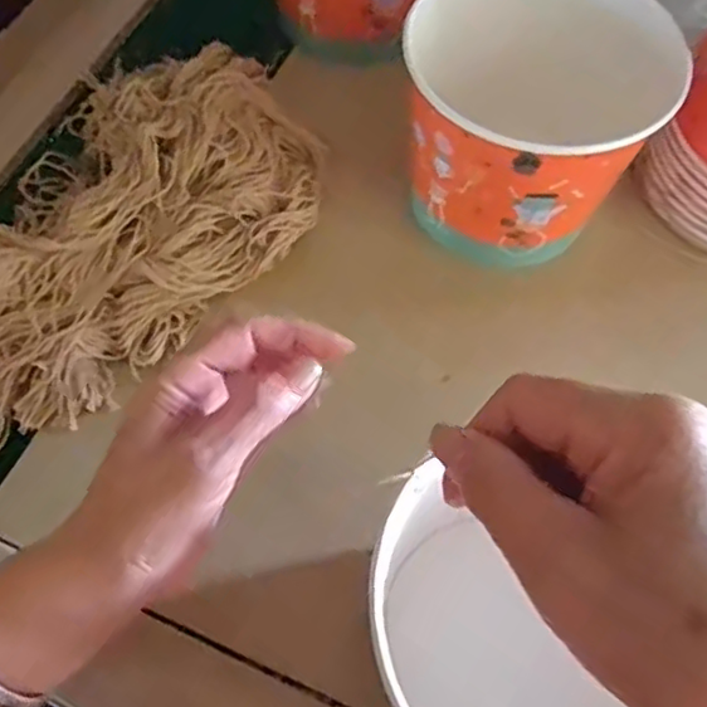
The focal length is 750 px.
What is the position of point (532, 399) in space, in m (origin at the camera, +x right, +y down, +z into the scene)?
(0.052, 0.013, 0.220)

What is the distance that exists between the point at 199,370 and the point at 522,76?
304 mm

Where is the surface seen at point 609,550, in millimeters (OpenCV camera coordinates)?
(62, 48, 185)

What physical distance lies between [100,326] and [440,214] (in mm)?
231

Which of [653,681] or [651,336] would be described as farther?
[651,336]

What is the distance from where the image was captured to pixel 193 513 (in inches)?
11.50

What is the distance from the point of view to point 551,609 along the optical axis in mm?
191

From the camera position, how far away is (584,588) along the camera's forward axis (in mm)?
186

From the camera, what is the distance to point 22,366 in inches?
17.78

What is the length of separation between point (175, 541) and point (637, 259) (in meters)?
0.398

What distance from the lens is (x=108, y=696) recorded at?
441mm

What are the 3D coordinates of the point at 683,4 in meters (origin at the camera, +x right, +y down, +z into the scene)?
(0.277, -0.293, 0.630)

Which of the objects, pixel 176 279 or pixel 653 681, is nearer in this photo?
pixel 653 681

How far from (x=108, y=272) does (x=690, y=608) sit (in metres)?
0.391

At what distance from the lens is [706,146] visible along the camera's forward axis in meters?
0.479

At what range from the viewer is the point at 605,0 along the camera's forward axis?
0.482 metres

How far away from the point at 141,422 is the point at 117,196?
0.227 metres

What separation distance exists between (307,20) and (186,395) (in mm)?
380

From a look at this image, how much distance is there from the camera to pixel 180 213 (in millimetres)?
483

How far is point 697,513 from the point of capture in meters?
0.174

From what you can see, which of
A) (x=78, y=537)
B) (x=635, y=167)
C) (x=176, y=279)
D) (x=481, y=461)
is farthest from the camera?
(x=635, y=167)

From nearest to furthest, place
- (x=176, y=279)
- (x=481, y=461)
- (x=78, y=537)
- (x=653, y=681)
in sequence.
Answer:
(x=653, y=681) → (x=481, y=461) → (x=78, y=537) → (x=176, y=279)

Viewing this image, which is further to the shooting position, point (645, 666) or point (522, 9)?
point (522, 9)
